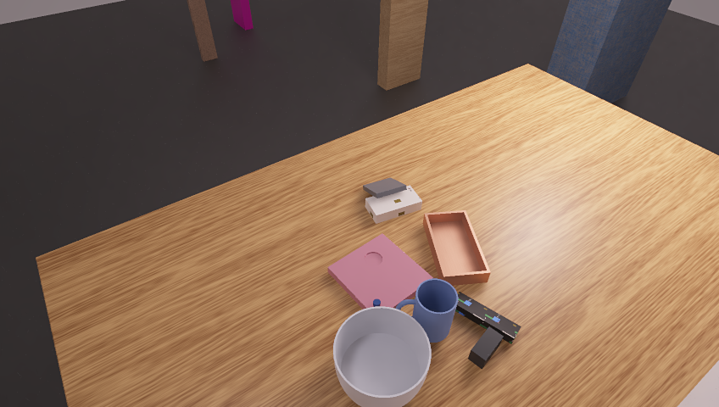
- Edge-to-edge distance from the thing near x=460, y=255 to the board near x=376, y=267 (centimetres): 1.7 centimeters
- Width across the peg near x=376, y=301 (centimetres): 1.5 centimeters
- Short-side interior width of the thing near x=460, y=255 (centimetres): 9.2 centimeters
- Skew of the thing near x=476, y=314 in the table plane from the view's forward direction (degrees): 53 deg
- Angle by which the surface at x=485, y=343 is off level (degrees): 0 deg
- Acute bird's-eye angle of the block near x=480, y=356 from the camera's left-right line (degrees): 48 deg
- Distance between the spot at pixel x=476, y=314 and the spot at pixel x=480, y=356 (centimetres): 10.1 centimeters
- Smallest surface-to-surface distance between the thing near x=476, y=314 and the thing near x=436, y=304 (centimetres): 2.1 centimeters
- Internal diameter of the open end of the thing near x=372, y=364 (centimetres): 16.6 centimeters
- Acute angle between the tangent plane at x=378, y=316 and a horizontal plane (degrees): 87 deg
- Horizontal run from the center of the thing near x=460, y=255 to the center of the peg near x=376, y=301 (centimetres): 24.6 centimeters
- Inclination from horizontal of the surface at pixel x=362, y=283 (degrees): 0 deg
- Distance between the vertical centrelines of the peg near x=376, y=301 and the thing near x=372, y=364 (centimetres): 13.2 centimeters
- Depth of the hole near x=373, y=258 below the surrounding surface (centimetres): 0.4 centimeters
